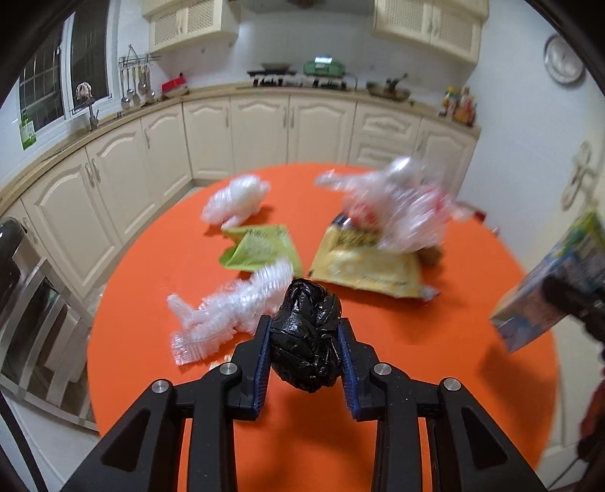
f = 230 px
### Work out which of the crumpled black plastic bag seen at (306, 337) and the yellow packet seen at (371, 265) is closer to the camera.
crumpled black plastic bag

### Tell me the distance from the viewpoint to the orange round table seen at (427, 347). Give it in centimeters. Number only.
18.1

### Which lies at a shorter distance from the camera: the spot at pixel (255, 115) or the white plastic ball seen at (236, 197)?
white plastic ball seen at (236, 197)

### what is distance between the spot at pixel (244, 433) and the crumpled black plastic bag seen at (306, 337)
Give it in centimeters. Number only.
9.5

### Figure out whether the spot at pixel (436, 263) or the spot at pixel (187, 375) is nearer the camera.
spot at pixel (187, 375)

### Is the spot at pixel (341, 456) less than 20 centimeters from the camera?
yes

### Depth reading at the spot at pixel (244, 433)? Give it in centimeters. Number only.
13.3

